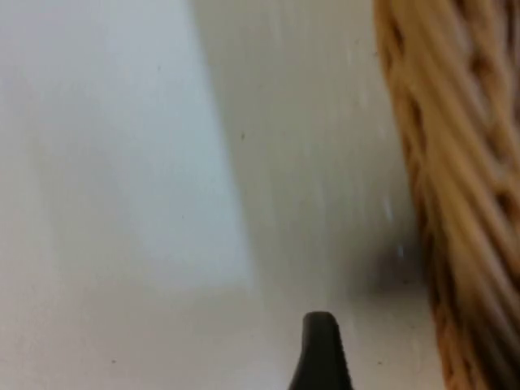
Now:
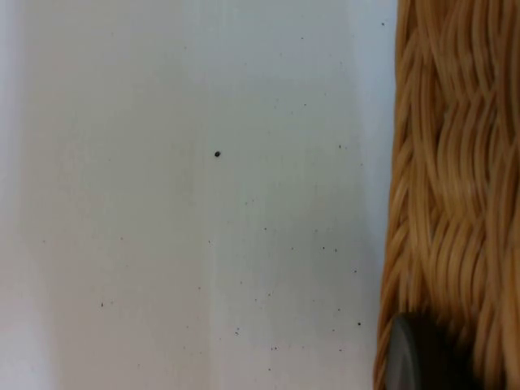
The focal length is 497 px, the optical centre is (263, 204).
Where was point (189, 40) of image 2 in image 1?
out of view
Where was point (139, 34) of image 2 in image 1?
out of view
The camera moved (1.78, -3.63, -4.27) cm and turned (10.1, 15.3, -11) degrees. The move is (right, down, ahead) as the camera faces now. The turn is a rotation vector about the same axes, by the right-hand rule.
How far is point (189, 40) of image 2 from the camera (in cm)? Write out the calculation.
In image 1: out of view, so can't triangulate
Depth ≈ 20.3 cm
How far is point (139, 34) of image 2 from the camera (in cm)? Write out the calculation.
In image 1: out of view, so can't triangulate
Depth ≈ 19.3 cm
